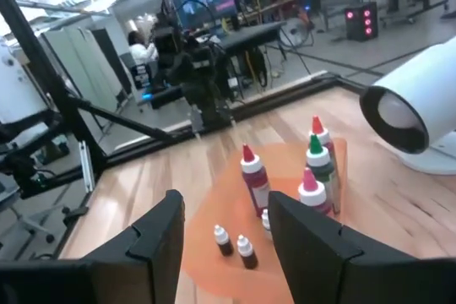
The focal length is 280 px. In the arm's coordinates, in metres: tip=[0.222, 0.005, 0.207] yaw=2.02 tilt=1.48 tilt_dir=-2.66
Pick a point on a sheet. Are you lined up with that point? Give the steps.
Sheet: at (208, 245)
Where the gripper would land if lowered straight down: below the picture
Error right in the picture ≈ -0.066 m
Error up in the picture ≈ 0.206 m
Picture right, in the arm's axes = (cos(yaw), sin(yaw)) = (cos(2.02), sin(2.02)) = (-0.434, 0.901)
Picture up, in the arm's axes = (-sin(yaw), cos(yaw)) = (-0.901, -0.434)
Move = error right × picture right + error up × picture up = -0.066 × (-0.434, 0.901) + 0.206 × (-0.901, -0.434) = (-0.157, -0.149) m
New position = tip + move = (0.222, 0.005) + (-0.157, -0.149) = (0.065, -0.144) m
Distance to move = √((-0.157)² + (-0.149)²) = 0.216 m
Lined up (within 0.02 m)? 0.216 ≥ 0.02, so no
